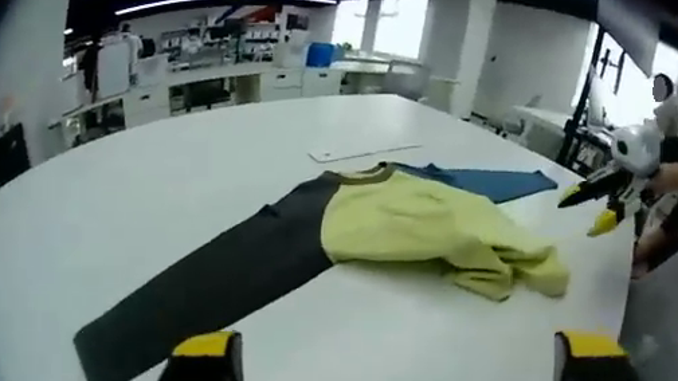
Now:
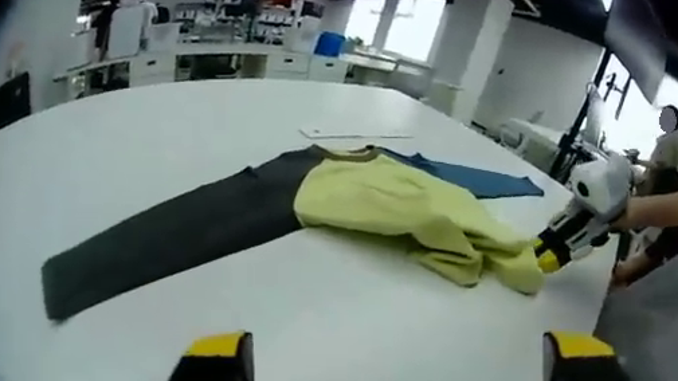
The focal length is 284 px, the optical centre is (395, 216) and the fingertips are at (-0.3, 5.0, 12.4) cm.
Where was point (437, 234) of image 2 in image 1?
[467, 254]
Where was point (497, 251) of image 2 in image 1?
[524, 261]
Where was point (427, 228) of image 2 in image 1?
[457, 249]
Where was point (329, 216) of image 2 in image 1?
[359, 250]
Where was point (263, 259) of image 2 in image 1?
[298, 304]
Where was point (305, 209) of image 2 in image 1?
[334, 245]
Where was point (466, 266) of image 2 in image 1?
[498, 280]
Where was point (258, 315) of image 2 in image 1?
[291, 360]
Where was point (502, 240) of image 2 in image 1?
[529, 250]
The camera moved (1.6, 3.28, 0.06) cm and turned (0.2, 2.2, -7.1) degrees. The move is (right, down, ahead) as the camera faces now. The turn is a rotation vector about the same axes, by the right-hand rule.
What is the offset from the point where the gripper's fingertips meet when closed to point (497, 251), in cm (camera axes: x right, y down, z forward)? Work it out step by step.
Match in image 1: (524, 261)
Lens distortion: too large to triangulate
Depth ≈ 32.8 cm
Right of the camera ≈ 12.4 cm
Down from the camera ≈ 4.3 cm
Offset = (right, down, depth) - fingertips = (12.4, 4.3, 32.8) - (-0.3, 5.0, 12.4) = (12.7, -0.7, 20.4) cm
Between the fingers? no
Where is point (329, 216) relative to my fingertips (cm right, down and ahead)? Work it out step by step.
Match in image 1: (359, 250)
Lens distortion: small
With the camera's turn undone = (359, 250) rotated by (-0.2, -2.2, 7.1) degrees = (344, 246)
Parallax in y = 246 - 216 = 30 px
Pixels from centre = 246 - 216 = 30 px
Depth = (focal length × move down - pixels from centre × move ahead) / parallax = (284 × 3.28 - 30 × 0.06) / 30 = (931.52 - 1.8) / 30 = 929.72 / 30 = 31.0 cm
Right of the camera ≈ -7.4 cm
Down from the camera ≈ 0.1 cm
Offset = (right, down, depth) - fingertips = (-7.4, 0.1, 31.0) - (-0.3, 5.0, 12.4) = (-7.1, -4.9, 18.6) cm
Between the fingers? no
